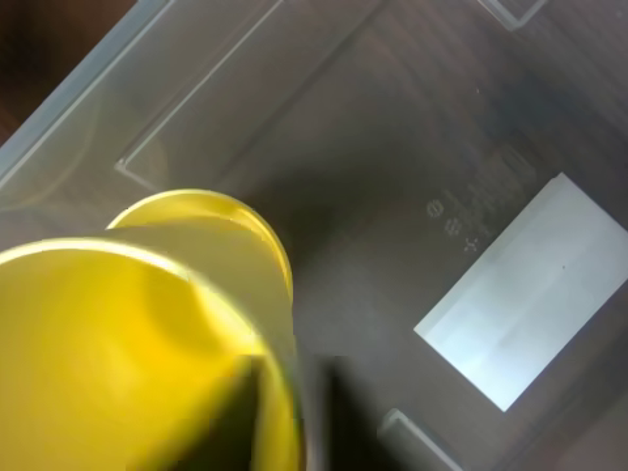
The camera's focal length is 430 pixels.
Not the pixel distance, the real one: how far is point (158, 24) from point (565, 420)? The distance from point (158, 24) to point (565, 420) is 33 centimetres.
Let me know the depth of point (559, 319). From the viewpoint of this photo, point (559, 319) is 25 centimetres away.
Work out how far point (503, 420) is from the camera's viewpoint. From the lens, point (503, 420) is about 25 centimetres away.
